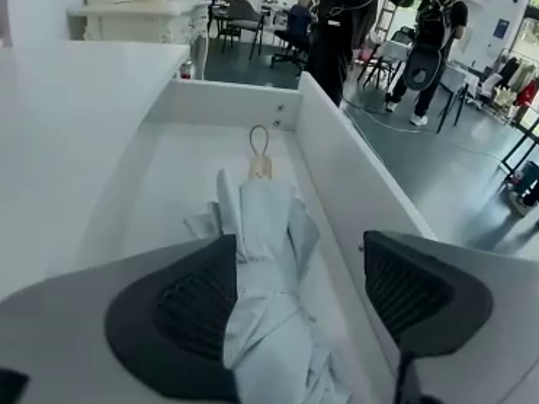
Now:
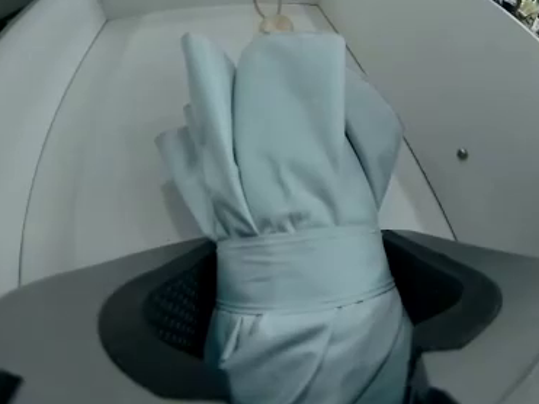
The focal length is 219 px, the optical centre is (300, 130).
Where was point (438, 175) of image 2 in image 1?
[351, 260]
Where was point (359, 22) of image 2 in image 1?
[315, 154]
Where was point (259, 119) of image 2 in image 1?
[240, 223]
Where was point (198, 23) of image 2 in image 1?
[208, 141]
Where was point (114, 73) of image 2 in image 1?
[148, 169]
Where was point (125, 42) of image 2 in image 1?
[156, 146]
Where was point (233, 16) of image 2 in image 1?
[232, 138]
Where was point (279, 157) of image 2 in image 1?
[246, 240]
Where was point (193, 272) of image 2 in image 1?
on the gripper
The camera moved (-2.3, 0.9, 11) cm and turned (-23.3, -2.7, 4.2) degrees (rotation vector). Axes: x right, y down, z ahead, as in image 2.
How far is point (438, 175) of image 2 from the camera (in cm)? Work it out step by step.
Same point in image 1: (351, 260)
Lens distortion: too large to triangulate
Depth by eye ≈ 13.6 cm
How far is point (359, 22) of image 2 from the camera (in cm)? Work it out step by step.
Same point in image 1: (315, 154)
Lens distortion: too large to triangulate
Depth by eye ≈ 20.2 cm
